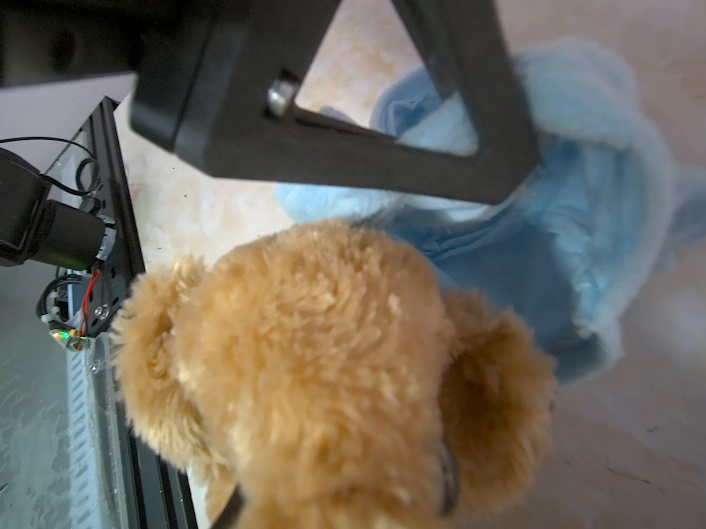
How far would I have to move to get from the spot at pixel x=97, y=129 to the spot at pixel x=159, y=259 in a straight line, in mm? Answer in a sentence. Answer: The direct distance between the spot at pixel x=97, y=129 and the spot at pixel x=159, y=259 works out to 325 mm.
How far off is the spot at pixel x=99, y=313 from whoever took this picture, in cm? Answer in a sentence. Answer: From the viewpoint of this photo, the spot at pixel x=99, y=313 is 27.1 cm away.
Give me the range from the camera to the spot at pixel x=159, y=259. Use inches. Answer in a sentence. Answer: The camera sees the spot at pixel x=159, y=259 at a depth of 11.2 in.
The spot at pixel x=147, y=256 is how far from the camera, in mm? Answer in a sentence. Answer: Looking through the camera, the spot at pixel x=147, y=256 is about 294 mm away.
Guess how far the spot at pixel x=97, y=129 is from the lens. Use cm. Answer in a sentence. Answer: The distance between the lens and the spot at pixel x=97, y=129 is 42.4 cm.
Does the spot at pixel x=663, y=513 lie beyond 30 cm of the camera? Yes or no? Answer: No.
